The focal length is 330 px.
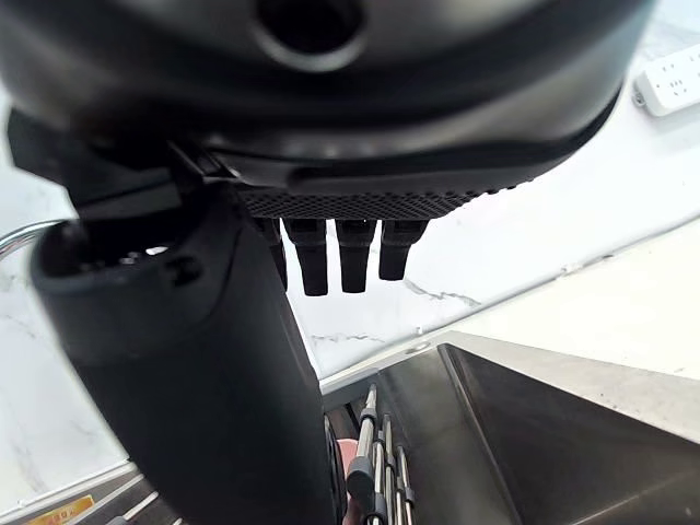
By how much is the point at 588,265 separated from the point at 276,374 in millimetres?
538

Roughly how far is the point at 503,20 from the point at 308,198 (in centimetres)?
4.7

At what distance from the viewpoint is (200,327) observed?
5.7cm

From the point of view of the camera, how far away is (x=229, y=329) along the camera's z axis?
61 millimetres

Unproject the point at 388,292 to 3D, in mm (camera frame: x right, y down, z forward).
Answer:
(64, 29, 535)

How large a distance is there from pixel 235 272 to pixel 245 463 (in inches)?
1.54

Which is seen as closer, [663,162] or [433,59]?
[433,59]

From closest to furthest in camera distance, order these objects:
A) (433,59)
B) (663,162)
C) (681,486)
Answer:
(433,59), (681,486), (663,162)

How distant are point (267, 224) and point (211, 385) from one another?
0.198ft

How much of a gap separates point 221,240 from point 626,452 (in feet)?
0.45

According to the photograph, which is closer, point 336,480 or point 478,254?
point 336,480

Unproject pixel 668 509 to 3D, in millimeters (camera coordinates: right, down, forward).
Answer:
(84, 62, 85)

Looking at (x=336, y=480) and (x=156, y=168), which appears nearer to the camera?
(x=156, y=168)

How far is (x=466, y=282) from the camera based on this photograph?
1.686 feet

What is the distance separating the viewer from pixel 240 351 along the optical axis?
6.3 cm

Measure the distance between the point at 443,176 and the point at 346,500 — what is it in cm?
12.7

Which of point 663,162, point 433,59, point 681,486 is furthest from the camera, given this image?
point 663,162

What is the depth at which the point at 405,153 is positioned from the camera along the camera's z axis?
0.06m

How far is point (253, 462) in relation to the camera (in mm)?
68

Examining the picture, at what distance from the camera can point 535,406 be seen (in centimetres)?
15.6

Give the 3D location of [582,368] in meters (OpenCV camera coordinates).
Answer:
(0.097, 0.039, 0.137)

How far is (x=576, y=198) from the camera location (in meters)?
0.49

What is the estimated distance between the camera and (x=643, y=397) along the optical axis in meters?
0.10
